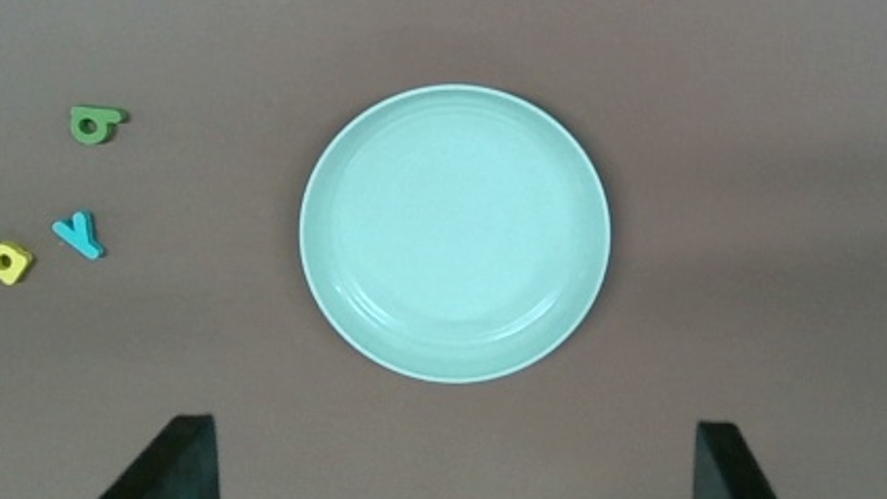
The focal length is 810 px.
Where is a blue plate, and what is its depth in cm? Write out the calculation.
Location: (453, 208)
Endpoints: (300, 232), (609, 232)
Span in the image = 609 - 300 = 309 px
Actual span ~ 19.8 cm
Distance from the camera = focal length * actual span / span in the image = 810 * 19.8 / 309 = 51.9 cm
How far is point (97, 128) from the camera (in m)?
0.523
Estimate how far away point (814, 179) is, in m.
0.540
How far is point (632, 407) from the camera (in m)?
0.569
